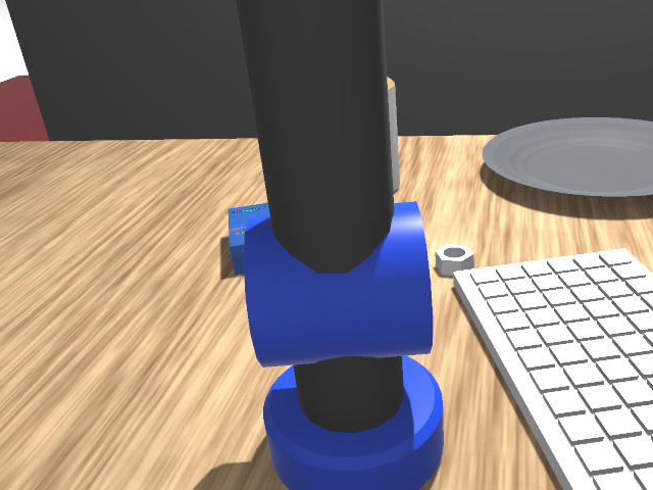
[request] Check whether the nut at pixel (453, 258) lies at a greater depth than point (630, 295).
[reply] yes
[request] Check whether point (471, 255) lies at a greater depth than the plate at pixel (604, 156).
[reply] no
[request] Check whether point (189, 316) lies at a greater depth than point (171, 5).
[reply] no
